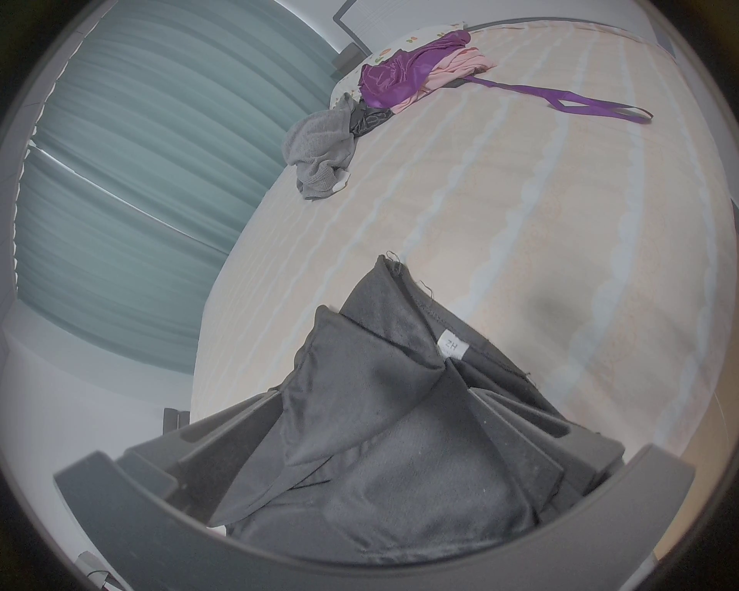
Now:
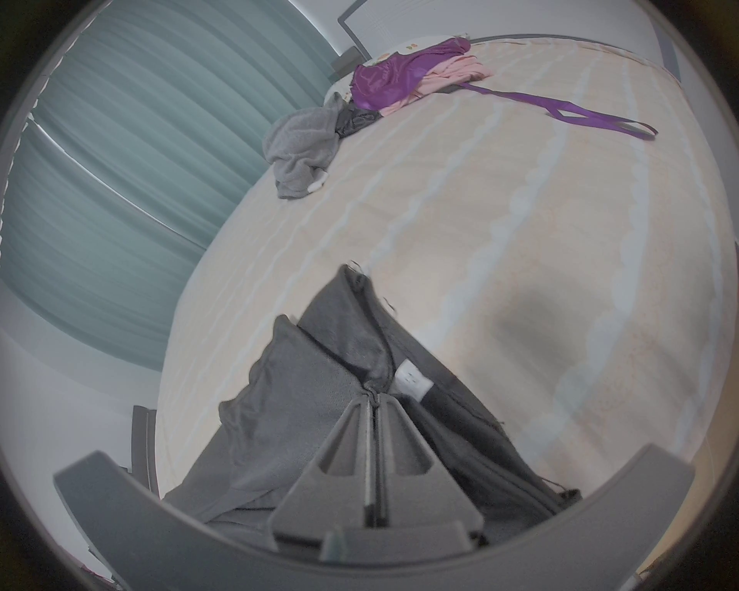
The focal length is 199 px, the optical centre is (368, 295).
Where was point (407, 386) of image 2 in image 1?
[448, 351]
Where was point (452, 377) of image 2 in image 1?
[485, 340]
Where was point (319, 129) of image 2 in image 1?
[335, 131]
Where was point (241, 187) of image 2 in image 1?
[258, 191]
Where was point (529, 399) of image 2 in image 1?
[547, 354]
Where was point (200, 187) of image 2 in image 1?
[217, 194]
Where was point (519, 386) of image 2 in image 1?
[538, 343]
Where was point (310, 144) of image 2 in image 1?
[329, 146]
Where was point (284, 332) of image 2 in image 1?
[327, 319]
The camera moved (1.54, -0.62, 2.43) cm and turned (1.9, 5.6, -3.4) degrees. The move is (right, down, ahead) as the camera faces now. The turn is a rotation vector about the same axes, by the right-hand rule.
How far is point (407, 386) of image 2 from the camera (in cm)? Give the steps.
In image 1: (448, 351)
Lens distortion: small
Corrected for the turn = (448, 351) rotated by (-1.9, -5.6, 3.4) degrees = (423, 360)
Disparity in y = 360 − 386 = -26 px
Pixels from centre = 360 − 295 = 65 px
Depth = (focal length × move down − pixels from centre × move ahead) / disparity = (199 × (-0.62) − 65 × 2.43) / (-26) = (-123.38 − 157.95) / (-26) = -281.33 / (-26) = 10.8 cm
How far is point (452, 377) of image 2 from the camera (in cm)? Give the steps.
In image 1: (485, 340)
Lens distortion: too large to triangulate
Depth by eye ≈ 9.1 cm
